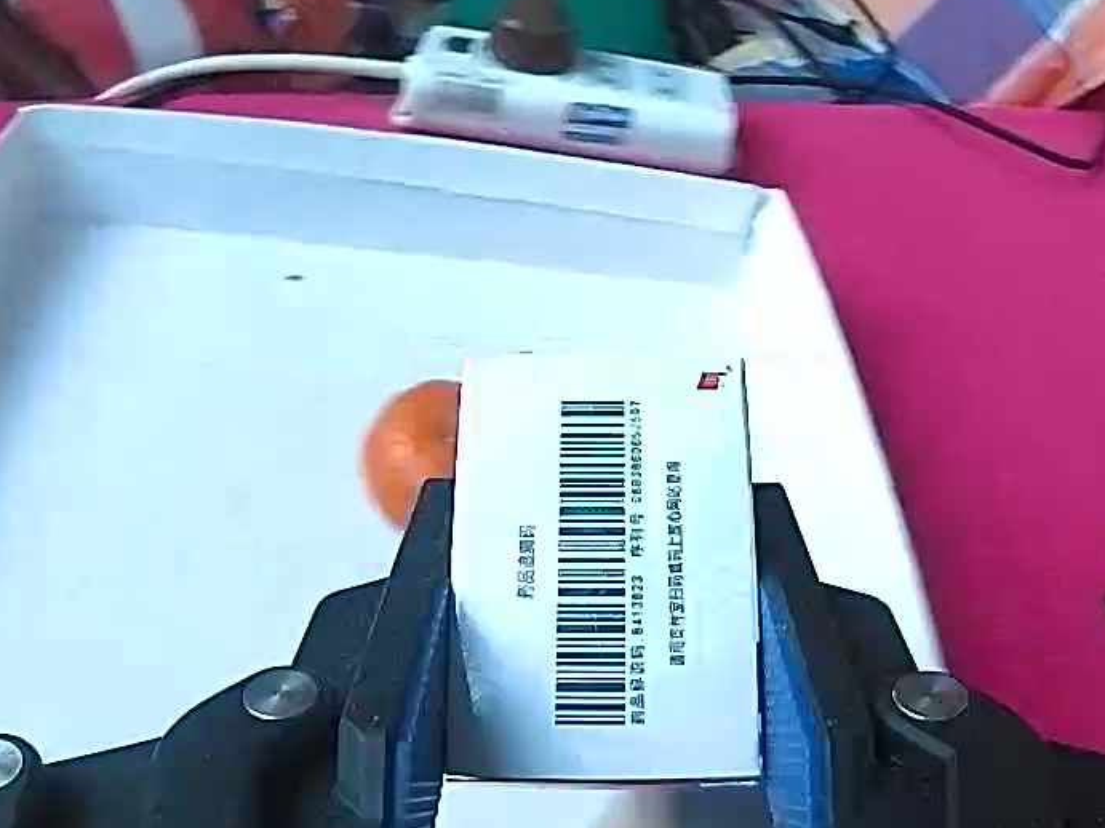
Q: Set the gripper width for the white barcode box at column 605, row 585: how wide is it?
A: Something like 3.2 cm.
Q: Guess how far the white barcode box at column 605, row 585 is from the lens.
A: It's roughly 10.0 cm from the lens.
